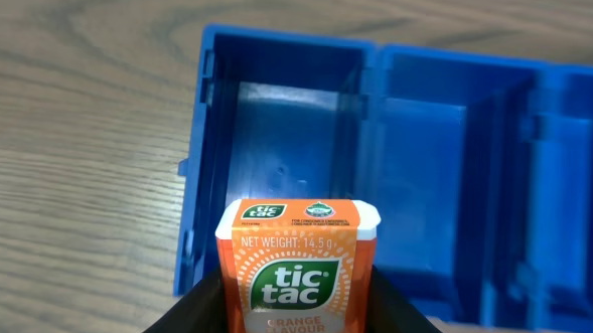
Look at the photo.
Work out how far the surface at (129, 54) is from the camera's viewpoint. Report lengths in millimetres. It's roughly 263 millimetres from the lens.
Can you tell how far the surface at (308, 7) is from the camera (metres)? Around 0.269 metres.
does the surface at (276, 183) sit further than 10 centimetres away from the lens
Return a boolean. true
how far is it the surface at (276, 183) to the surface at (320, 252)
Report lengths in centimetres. 18.7 centimetres
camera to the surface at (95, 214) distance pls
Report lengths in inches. That's 10.0 inches.
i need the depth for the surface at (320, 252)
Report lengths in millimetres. Depth: 74 millimetres.
